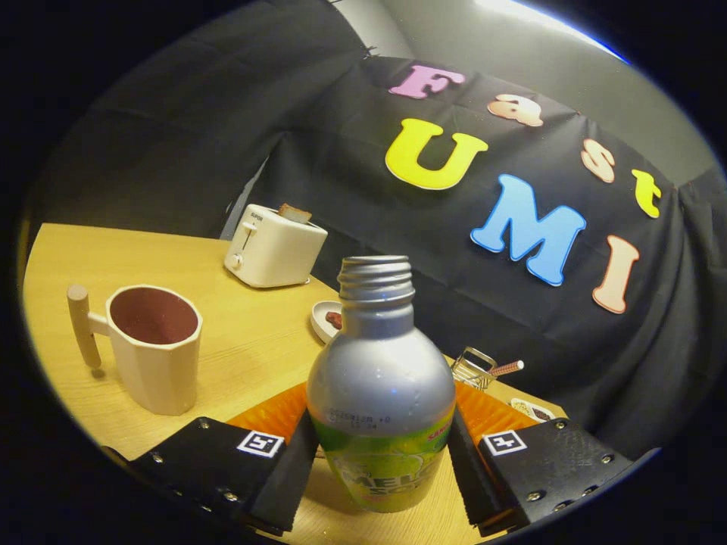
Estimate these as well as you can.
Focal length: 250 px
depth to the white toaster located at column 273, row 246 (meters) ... 0.438
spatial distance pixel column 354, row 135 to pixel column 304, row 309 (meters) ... 0.723
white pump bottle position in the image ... Not in the image.
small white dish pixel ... column 326, row 318
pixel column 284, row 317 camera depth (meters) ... 0.375
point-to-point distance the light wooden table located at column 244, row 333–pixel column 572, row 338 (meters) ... 0.804
